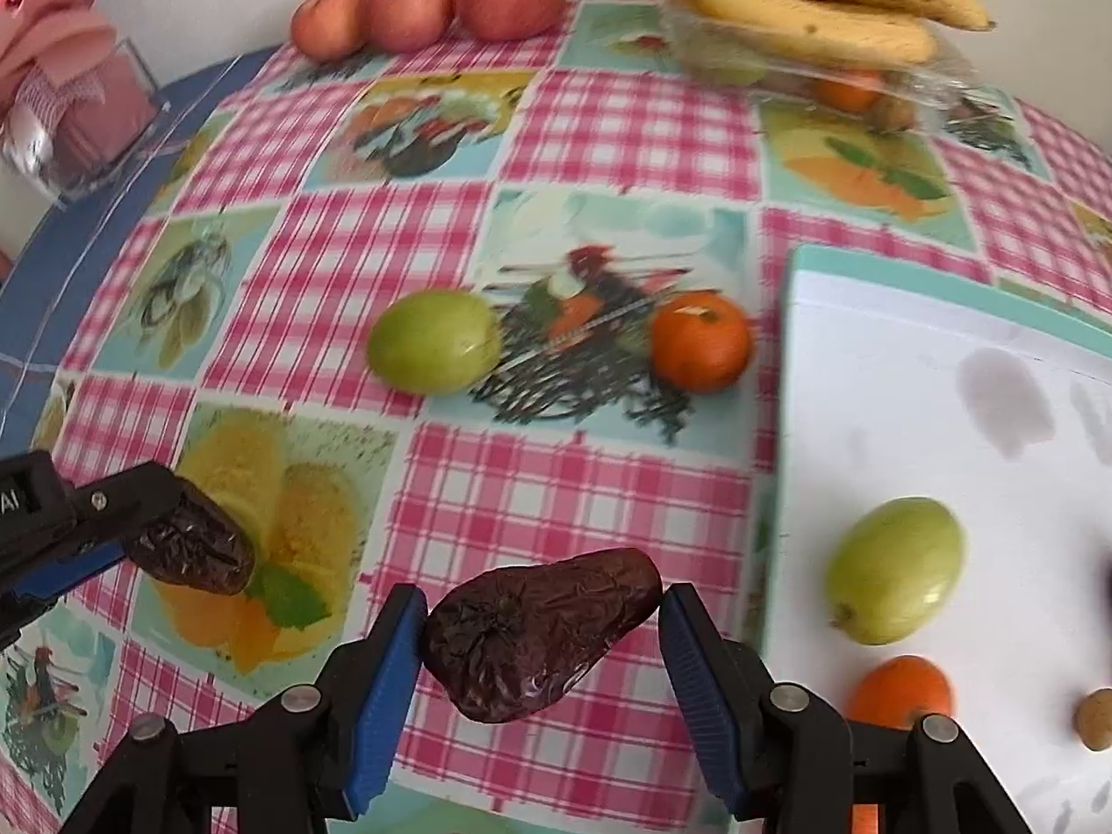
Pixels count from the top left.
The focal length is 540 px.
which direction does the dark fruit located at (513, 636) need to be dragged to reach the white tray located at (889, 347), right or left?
right
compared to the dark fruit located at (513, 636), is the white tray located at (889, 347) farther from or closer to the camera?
farther
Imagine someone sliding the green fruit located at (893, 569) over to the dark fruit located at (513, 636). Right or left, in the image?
left
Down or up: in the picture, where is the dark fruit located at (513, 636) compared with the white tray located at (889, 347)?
down
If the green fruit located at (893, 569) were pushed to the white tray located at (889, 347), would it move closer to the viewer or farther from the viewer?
farther
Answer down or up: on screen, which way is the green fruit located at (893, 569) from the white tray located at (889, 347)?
down
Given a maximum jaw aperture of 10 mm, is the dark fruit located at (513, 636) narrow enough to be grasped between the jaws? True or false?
false
